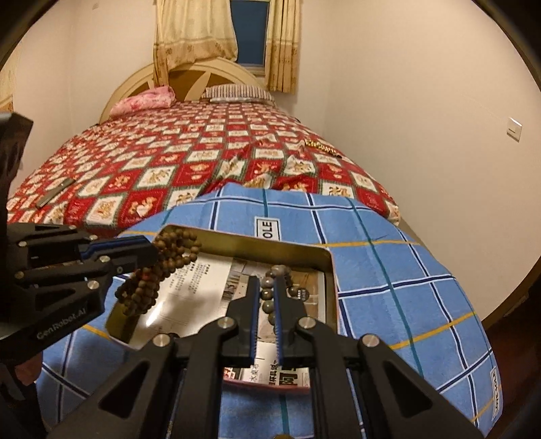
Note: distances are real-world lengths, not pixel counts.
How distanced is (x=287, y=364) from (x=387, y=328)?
18.8cm

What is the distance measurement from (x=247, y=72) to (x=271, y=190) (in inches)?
77.55

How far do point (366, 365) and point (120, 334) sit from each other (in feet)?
0.664

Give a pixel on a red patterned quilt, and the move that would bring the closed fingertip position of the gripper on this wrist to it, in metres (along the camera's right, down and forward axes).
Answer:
(189,159), offset (-0.185, -0.214, 0.341)

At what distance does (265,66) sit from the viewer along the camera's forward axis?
158.5 centimetres

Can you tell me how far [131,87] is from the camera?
141.0 cm

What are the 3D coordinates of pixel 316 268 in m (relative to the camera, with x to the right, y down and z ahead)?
(0.064, 0.047, 0.243)

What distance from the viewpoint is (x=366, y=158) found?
1533 mm

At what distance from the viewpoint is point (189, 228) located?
227 mm

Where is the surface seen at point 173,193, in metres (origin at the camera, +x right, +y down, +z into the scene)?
(-0.178, -0.073, 0.374)

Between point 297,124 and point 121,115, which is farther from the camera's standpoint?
point 121,115

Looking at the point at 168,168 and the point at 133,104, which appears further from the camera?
the point at 133,104

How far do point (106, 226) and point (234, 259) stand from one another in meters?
0.285

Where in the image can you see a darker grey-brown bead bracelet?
(282,272)

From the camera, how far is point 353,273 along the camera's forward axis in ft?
0.805

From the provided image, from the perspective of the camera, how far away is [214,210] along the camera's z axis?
30.3 cm

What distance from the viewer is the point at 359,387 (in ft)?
0.173

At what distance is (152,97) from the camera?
4.299ft

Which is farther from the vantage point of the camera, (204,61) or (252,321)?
(204,61)

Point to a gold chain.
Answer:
(320,145)
